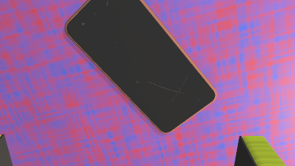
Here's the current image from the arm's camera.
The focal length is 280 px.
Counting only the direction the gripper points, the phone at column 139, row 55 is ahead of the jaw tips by 6.4 in.
